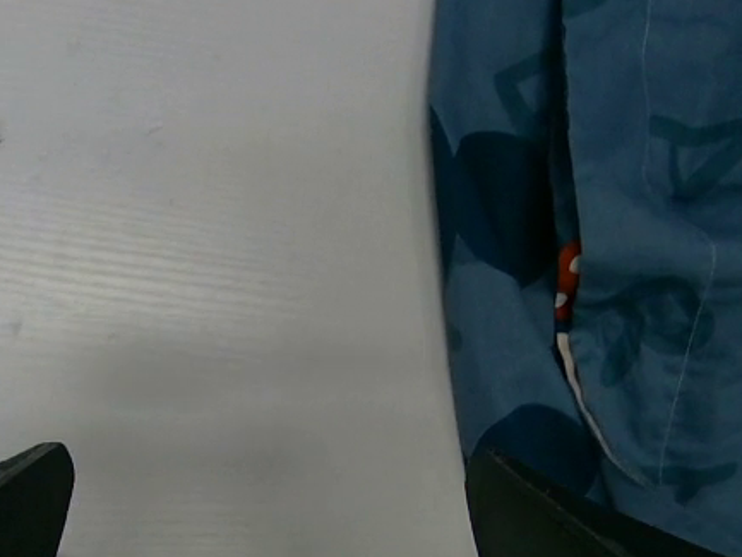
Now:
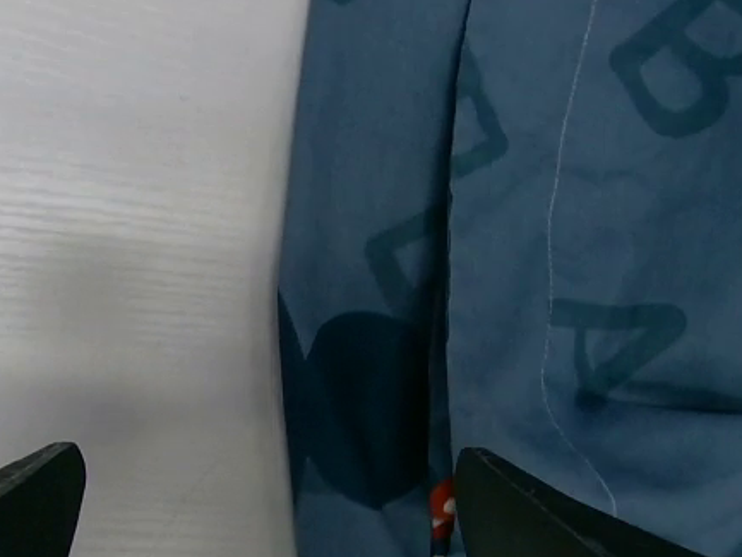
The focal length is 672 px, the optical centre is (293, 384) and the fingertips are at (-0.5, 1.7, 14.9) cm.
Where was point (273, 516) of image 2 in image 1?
[425, 289]
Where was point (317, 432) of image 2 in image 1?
[463, 213]
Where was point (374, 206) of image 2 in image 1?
[500, 47]
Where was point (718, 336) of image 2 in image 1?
out of view
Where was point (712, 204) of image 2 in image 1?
out of view
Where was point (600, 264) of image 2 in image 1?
[688, 92]
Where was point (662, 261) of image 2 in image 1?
[741, 87]
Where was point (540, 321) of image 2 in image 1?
[641, 126]
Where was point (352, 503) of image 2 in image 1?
[492, 268]
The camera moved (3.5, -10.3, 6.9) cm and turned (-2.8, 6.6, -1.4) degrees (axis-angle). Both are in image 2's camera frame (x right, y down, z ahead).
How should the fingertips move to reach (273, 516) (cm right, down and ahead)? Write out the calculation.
Match in image 1: (425, 289)
Lens distortion: small
With the camera's turn undone = (425, 289) rotated by (2.8, -6.6, 1.4) degrees = (349, 259)
Disparity in y = 259 - 516 = -257 px
Pixels from centre = 259 - 384 = -125 px
Depth = (focal length * move down - pixels from centre * move ahead) / disparity = (672 * (-10.3) - (-125) * 6.9) / (-257) = (-6921.6 - (-862.5)) / (-257) = -6059.1 / (-257) = 23.6 cm
Right of the camera = (x - centre x) * depth / focal length = (273 - 293) * 23.6 / 672 = -0.7 cm
Down from the camera = (y - centre y) * depth / focal length = (516 - 384) * 23.6 / 672 = 4.6 cm
From the fingertips = (right, down, depth) - fingertips = (-0.7, 4.6, 23.6) - (-0.5, 1.7, 14.9) = (-0.2, 2.9, 8.7) cm
Between the fingers? no
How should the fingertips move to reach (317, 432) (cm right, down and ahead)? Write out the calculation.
Match in image 1: (463, 213)
Lens distortion: small
With the camera's turn undone = (463, 213) rotated by (2.8, -6.6, 1.4) degrees = (389, 185)
Disparity in y = 185 - 432 = -247 px
Pixels from centre = 185 - 384 = -199 px
Depth = (focal length * move down - pixels from centre * move ahead) / disparity = (672 * (-10.3) - (-199) * 6.9) / (-247) = (-6921.6 - (-1373.1)) / (-247) = -5548.5 / (-247) = 22.5 cm
Right of the camera = (x - centre x) * depth / focal length = (317 - 293) * 22.5 / 672 = 0.8 cm
Down from the camera = (y - centre y) * depth / focal length = (432 - 384) * 22.5 / 672 = 1.6 cm
From the fingertips = (right, down, depth) - fingertips = (0.8, 1.6, 22.5) - (-0.5, 1.7, 14.9) = (1.3, -0.1, 7.6) cm
Between the fingers? no
